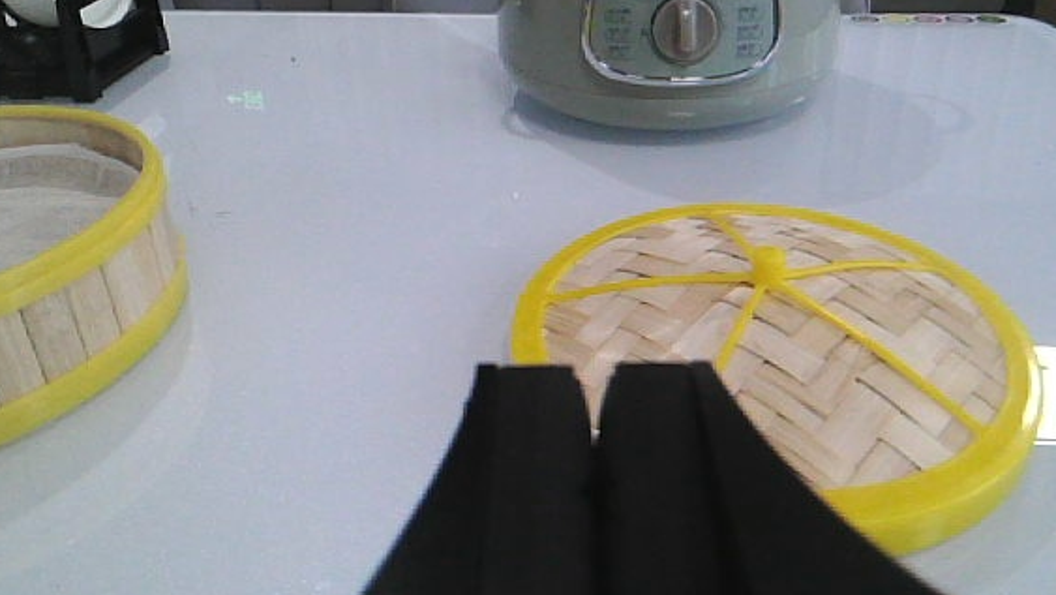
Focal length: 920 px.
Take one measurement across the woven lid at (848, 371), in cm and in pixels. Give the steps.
Real size ≈ 21.6 cm
Opposite edges: (566, 248), (1028, 451)
Apparent size = √((1028 − 566)² + (451 − 248)²) = 505 px
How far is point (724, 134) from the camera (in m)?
0.631
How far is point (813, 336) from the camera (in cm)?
36.4
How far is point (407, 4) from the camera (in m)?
0.943
